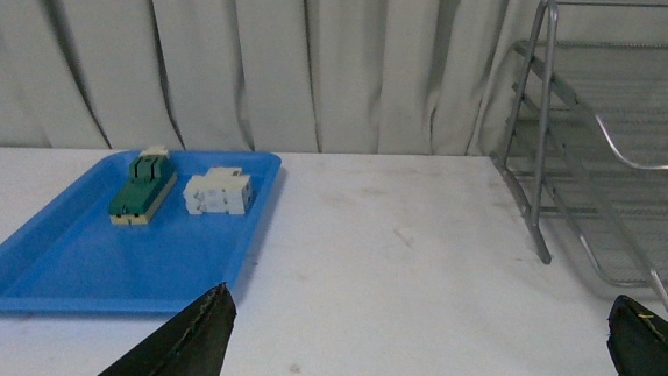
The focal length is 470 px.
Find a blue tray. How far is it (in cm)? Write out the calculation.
Position in the image: (69, 256)
Edge pixels: (16, 231), (256, 233)
Apparent span = √((256 - 16)² + (233 - 231)²) = 240 px
Real span ≈ 26.5 cm
Distance from the camera = focal length × real span / apparent span = 470 × 26.5 / 240 = 51.9 cm
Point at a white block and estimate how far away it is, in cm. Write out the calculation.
Position in the image: (218, 192)
Edge pixels: (184, 190), (253, 190)
Apparent span = 253 - 184 = 69 px
Real span ≈ 8.5 cm
Distance from the camera = focal length × real span / apparent span = 470 × 8.5 / 69 = 57.9 cm
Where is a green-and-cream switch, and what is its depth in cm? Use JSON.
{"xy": [142, 188], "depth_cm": 60.1}
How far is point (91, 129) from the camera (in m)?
0.714
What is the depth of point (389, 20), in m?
0.620
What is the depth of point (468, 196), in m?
0.652
